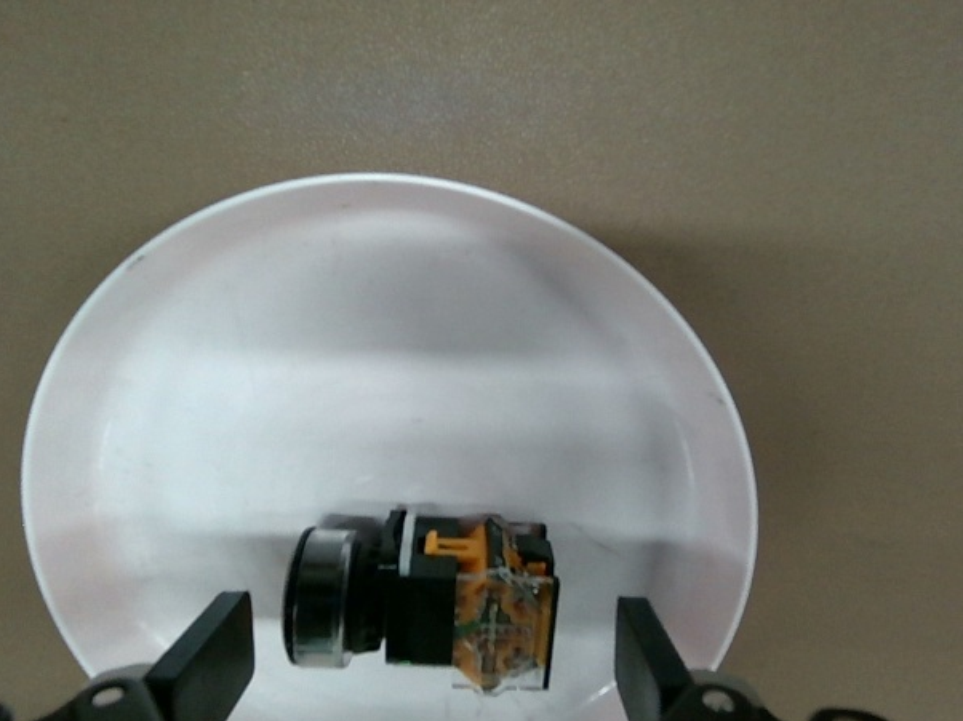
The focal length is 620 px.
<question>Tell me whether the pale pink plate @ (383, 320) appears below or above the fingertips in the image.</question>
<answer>above</answer>
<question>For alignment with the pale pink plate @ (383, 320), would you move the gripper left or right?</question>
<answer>left</answer>
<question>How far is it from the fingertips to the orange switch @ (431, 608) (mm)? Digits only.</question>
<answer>16</answer>
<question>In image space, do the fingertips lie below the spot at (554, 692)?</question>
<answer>no</answer>
